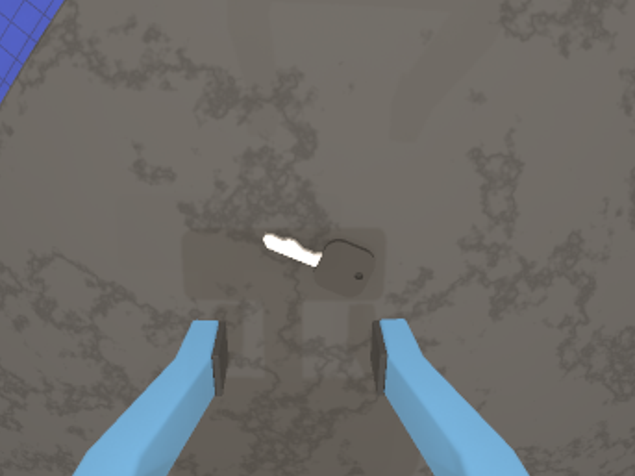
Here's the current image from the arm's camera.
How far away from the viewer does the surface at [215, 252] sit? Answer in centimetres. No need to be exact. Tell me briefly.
Depth: 27 cm.
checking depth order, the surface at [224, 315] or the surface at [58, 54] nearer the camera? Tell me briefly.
The surface at [58, 54] is in front.
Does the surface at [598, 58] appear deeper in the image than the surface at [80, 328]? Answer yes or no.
no
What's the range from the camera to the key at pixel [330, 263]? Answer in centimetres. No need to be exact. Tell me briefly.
That's 27 cm.
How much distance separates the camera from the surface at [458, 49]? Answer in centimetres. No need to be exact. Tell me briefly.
It's about 23 cm away.
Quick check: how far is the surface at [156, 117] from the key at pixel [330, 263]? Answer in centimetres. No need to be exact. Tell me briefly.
Around 10 cm.
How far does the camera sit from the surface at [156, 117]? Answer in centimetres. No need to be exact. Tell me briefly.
The surface at [156, 117] sits about 24 cm away.
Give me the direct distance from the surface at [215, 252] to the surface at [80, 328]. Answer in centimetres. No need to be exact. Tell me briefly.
About 9 cm.
